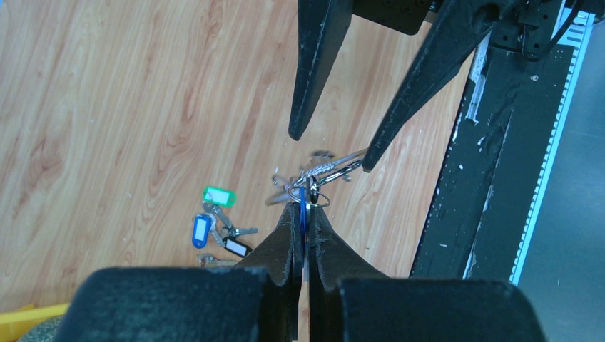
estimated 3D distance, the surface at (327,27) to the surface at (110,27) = 477 mm
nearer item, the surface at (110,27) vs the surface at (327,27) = the surface at (327,27)
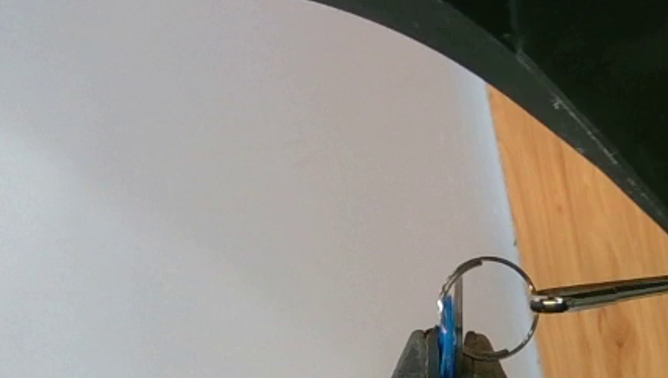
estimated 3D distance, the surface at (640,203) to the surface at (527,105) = 29 mm
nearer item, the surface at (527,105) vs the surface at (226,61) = the surface at (527,105)
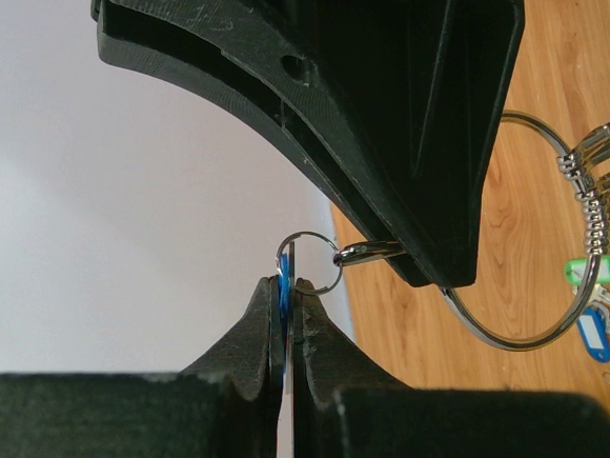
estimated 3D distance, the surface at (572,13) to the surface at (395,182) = 351 mm
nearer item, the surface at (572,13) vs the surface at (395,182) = the surface at (395,182)
